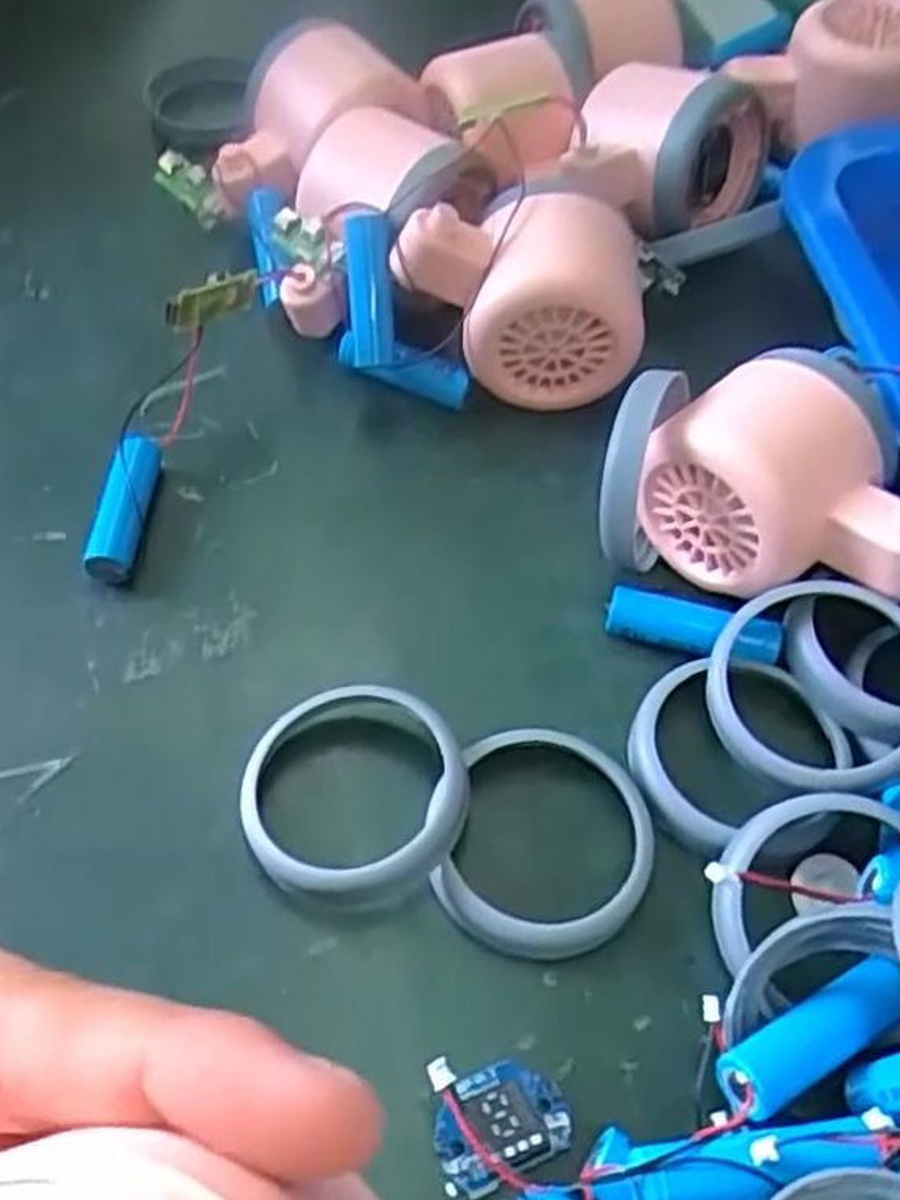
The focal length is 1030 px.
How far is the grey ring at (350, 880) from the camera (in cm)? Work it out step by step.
Edge pixels: (239, 797), (468, 797)
Physical size ≈ 5.8 cm
Apparent size = 468 - 239 = 229 px
Depth = focal length · physical size / apparent size = 1030 · 5.8 / 229 = 26.1 cm
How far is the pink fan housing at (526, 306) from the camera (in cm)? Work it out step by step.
Edge pixels: (410, 273), (640, 273)
Physical size ≈ 7.7 cm
Apparent size = 640 - 410 = 230 px
Depth = focal length · physical size / apparent size = 1030 · 7.7 / 230 = 34.5 cm
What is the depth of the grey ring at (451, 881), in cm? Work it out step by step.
Edge pixels: (542, 729), (542, 962)
Physical size ≈ 6.0 cm
Apparent size = 962 - 729 = 233 px
Depth = focal length · physical size / apparent size = 1030 · 6.0 / 233 = 26.5 cm
